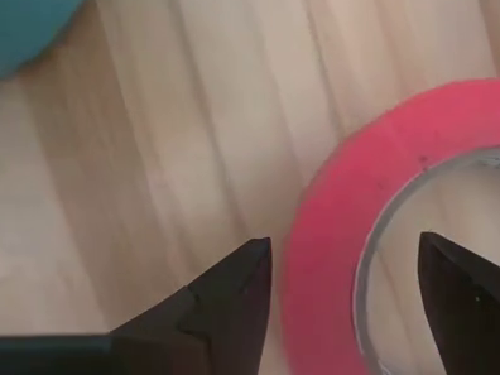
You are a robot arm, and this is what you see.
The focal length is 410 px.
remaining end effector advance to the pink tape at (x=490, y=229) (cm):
2
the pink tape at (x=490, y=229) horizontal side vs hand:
right
